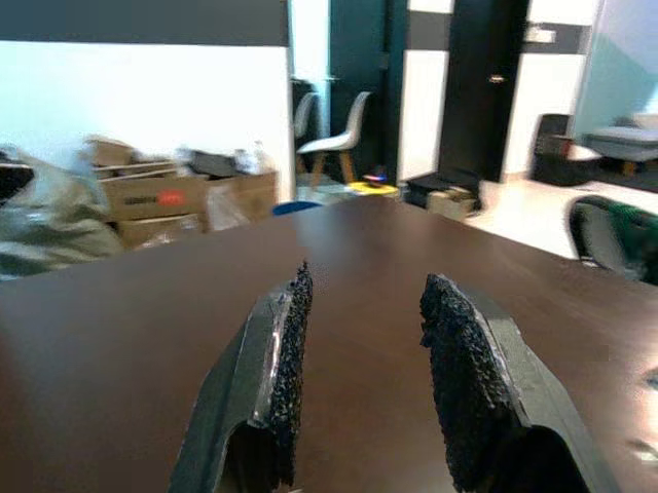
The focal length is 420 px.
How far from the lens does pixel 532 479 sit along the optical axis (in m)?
0.070

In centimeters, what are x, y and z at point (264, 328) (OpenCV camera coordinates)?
(-1.3, 1.8, 8.5)

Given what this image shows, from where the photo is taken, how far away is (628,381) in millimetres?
381

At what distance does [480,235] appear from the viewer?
2.356 ft

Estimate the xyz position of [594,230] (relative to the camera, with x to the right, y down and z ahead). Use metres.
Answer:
(0.530, -0.022, 0.841)

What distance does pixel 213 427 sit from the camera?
0.221ft

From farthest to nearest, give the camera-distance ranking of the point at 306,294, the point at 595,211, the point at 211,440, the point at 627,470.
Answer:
the point at 595,211 > the point at 627,470 > the point at 306,294 > the point at 211,440

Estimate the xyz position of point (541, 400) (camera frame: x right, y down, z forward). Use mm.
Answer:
(34, 26, 69)

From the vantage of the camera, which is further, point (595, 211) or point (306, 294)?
point (595, 211)

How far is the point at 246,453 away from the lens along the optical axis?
0.223 feet

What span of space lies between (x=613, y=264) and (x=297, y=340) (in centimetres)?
94.6

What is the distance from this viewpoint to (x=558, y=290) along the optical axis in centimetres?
52.8

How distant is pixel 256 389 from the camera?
7.1 cm

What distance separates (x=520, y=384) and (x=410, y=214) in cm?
74.9

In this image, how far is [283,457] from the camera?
71 mm

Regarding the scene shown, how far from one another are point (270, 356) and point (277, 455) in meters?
0.017

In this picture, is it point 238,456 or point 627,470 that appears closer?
point 238,456

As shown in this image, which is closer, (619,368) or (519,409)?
(519,409)

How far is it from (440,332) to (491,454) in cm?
3.2

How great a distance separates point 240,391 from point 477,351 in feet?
0.146

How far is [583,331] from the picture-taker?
1.477 ft

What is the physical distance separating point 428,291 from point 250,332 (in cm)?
7.5

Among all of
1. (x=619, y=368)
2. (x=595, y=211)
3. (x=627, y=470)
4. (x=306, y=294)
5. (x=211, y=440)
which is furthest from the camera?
(x=595, y=211)
